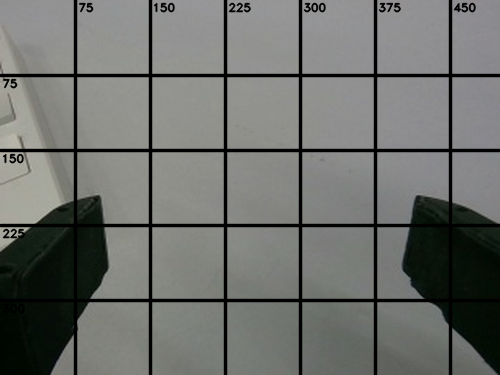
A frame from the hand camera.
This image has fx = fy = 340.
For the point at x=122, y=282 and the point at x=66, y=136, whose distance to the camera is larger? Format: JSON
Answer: {"result": "point at x=66, y=136"}
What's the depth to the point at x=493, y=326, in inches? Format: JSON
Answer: {"result_in": 2.8}
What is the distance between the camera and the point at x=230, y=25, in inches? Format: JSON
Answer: {"result_in": 10.7}
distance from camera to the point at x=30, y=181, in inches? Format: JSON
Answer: {"result_in": 5.4}
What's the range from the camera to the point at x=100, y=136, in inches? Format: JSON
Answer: {"result_in": 7.5}
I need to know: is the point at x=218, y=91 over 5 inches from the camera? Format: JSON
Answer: {"result": true}
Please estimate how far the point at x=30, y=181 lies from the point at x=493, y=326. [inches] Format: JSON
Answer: {"result_in": 6.3}
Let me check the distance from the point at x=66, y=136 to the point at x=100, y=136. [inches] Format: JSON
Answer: {"result_in": 0.8}
